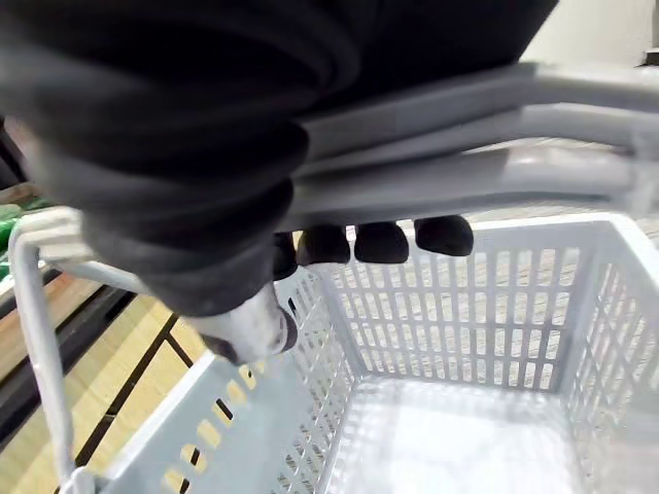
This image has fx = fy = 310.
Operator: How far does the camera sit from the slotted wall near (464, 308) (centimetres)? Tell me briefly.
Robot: Close to 29.8 centimeters.
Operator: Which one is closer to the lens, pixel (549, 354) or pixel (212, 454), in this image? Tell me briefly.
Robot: Going with pixel (212, 454).
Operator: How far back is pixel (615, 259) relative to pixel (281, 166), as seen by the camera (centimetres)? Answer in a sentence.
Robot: That's about 15.2 centimeters.
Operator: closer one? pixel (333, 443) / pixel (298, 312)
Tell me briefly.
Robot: Looks like pixel (298, 312).
